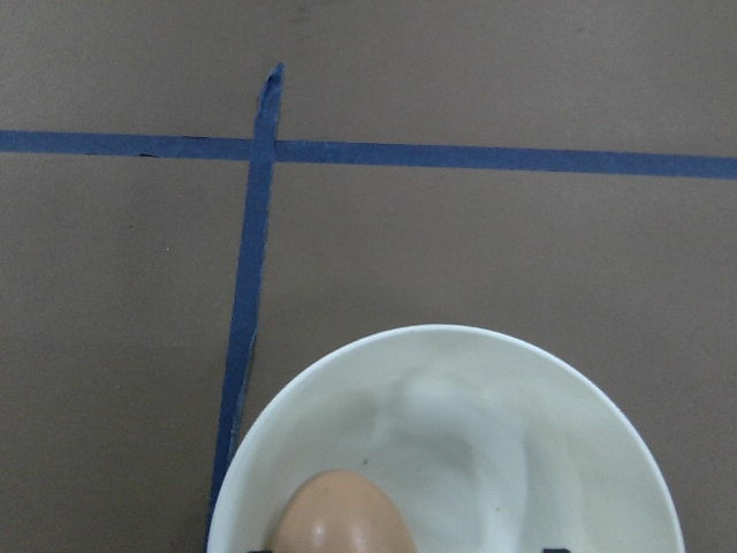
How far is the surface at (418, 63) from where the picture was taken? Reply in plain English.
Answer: Maybe 22.9 centimetres.
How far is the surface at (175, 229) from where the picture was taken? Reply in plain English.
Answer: Maybe 20.8 centimetres.
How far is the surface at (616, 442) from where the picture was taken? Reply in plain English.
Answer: Maybe 14.8 centimetres.
